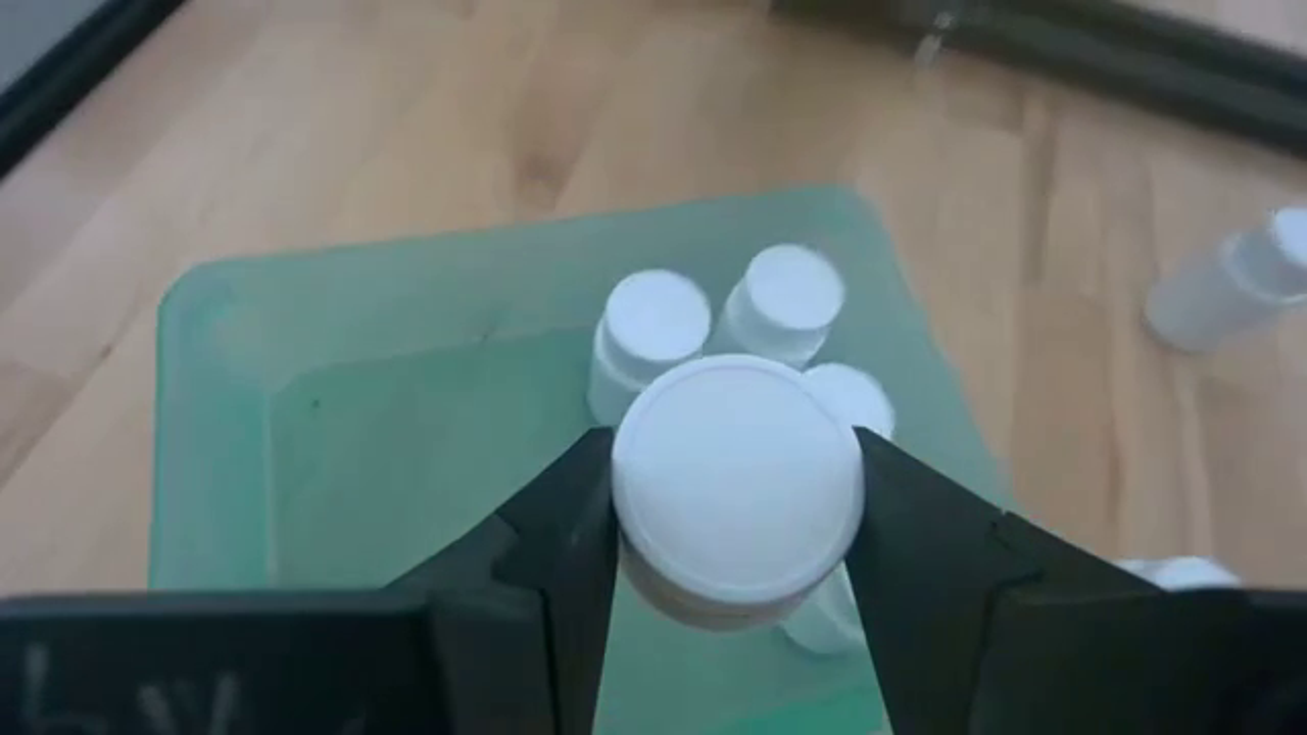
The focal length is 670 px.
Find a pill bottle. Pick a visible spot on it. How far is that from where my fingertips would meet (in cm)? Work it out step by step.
Where the fingertips would meet: pixel (716, 482), depth ~ 10.9 cm
Pill bottle: pixel (736, 497), depth ~ 9.2 cm
Forward = object depth - fingertip depth = 9.2 - 10.9 = -1.7 cm
Right of the fingertips ~ 0.1 cm
Down from the fingertips ~ -0.1 cm
Total distance = sqrt(forward**2 + right**2 + down**2) = sqrt((-1.7)**2 + 0.1**2 + (-0.1)**2) = 1.7 cm
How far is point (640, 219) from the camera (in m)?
0.253
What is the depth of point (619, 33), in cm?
39.2
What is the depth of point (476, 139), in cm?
34.2
